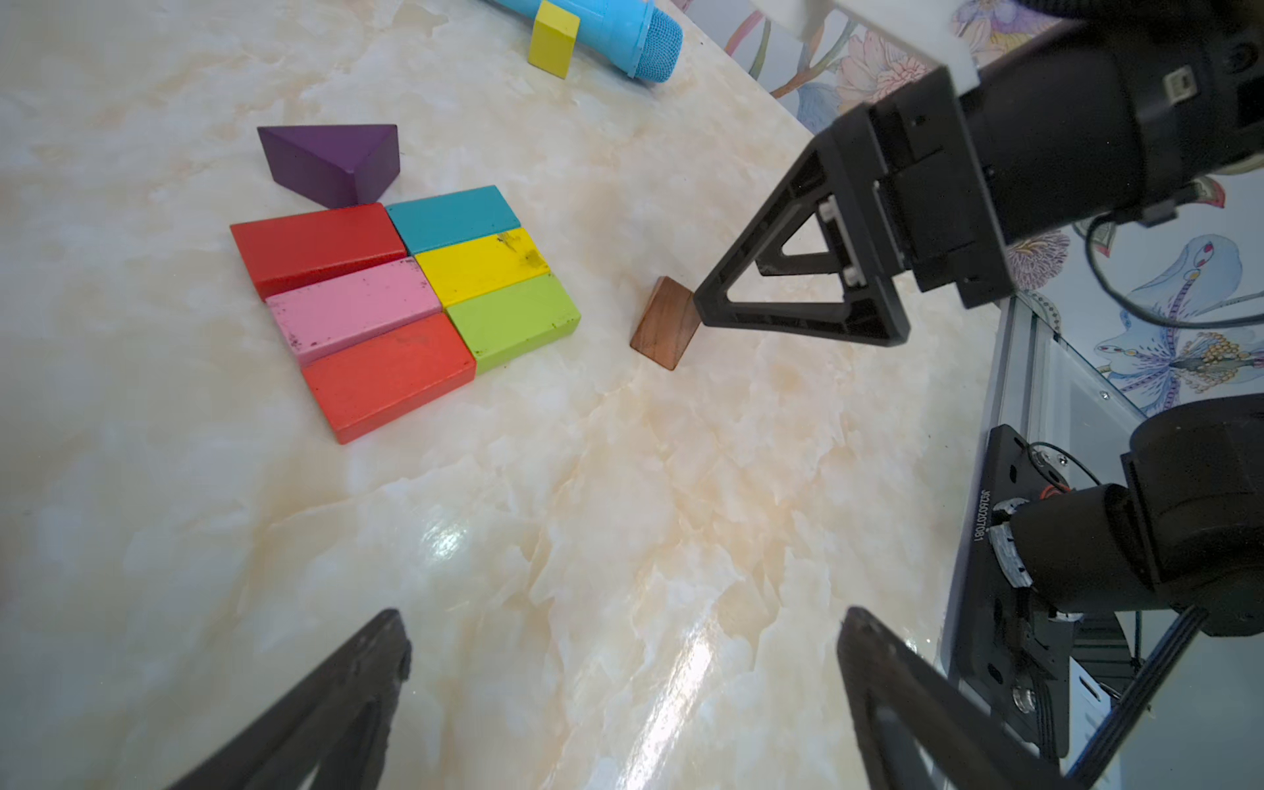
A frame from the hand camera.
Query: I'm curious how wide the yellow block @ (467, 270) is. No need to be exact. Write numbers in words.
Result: Twenty-nine millimetres
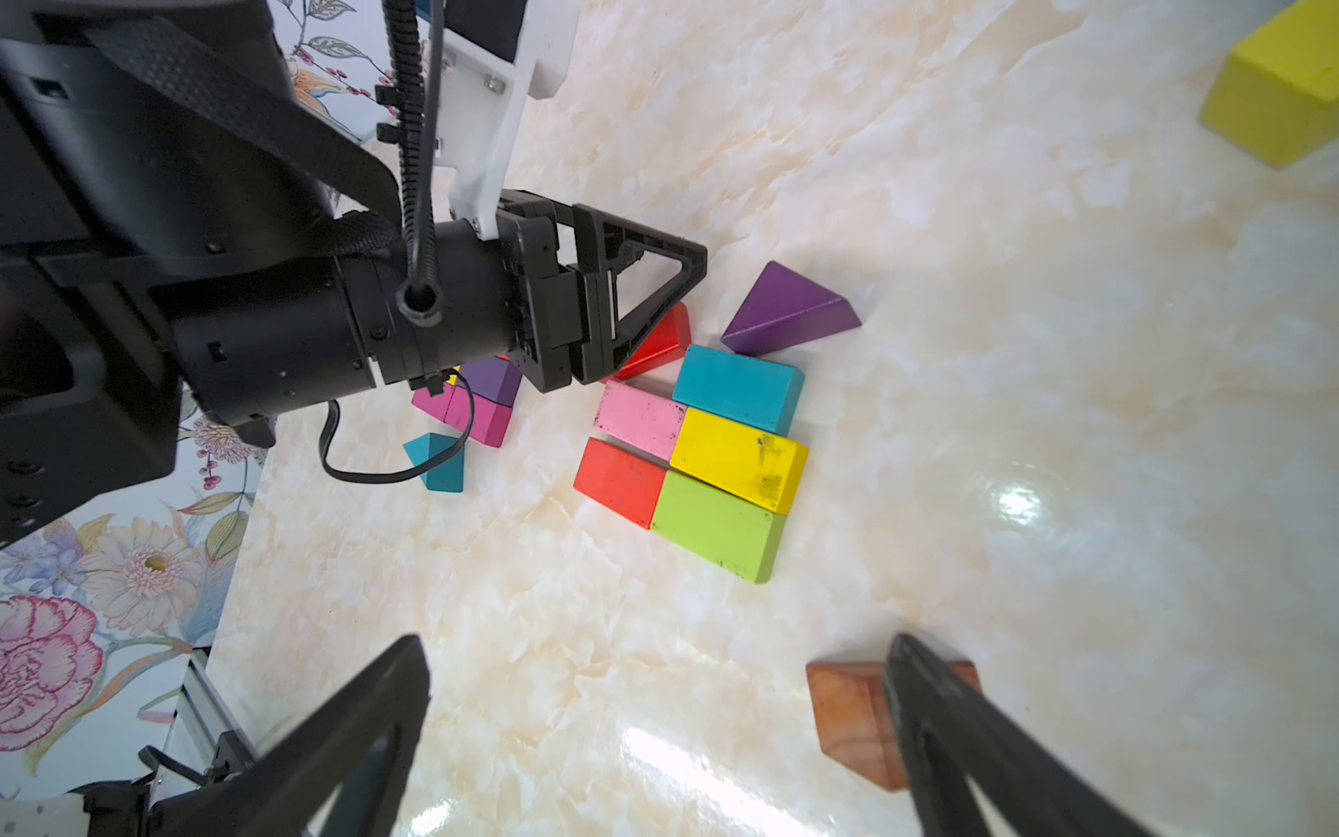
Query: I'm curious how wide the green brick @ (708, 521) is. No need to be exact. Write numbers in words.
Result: Thirty millimetres
